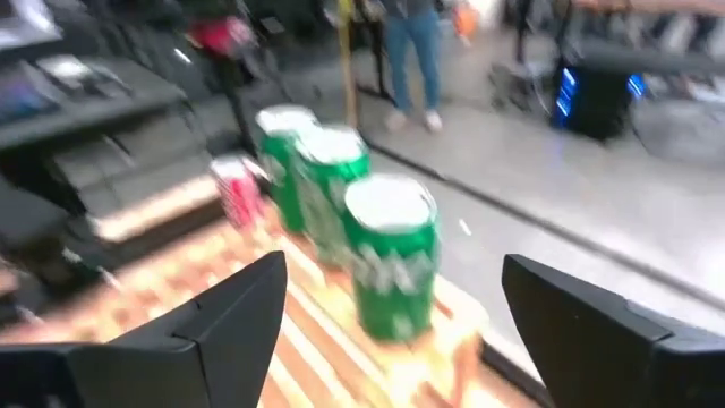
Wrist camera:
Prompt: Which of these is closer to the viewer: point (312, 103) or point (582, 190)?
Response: Point (582, 190).

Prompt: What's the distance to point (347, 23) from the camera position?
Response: 256 centimeters.

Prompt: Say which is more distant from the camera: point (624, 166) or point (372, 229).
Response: Point (624, 166).

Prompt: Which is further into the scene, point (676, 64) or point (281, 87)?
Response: Point (281, 87).

